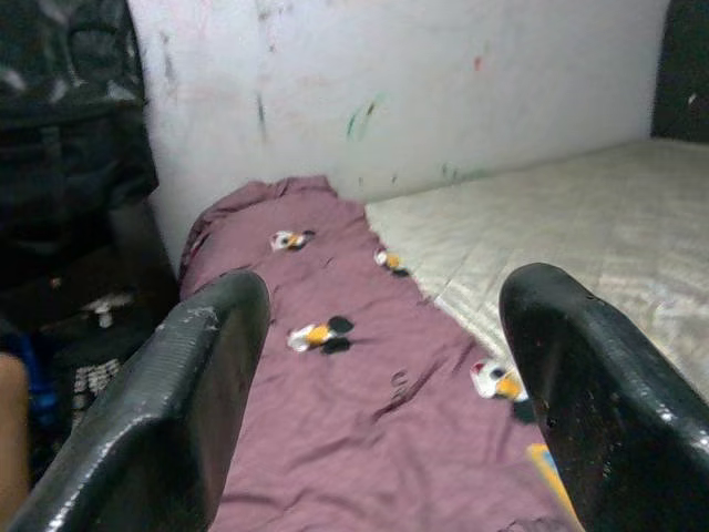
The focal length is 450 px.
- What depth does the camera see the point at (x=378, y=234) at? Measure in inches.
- approx. 48.3 in
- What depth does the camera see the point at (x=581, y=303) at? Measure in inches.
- approx. 3.0 in
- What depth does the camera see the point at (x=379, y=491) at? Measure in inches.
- approx. 19.7 in
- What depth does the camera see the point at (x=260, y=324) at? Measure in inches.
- approx. 4.0 in
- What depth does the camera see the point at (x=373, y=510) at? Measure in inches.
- approx. 18.9 in
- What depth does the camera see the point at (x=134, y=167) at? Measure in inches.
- approx. 38.9 in
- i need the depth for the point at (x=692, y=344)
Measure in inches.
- approx. 26.1 in
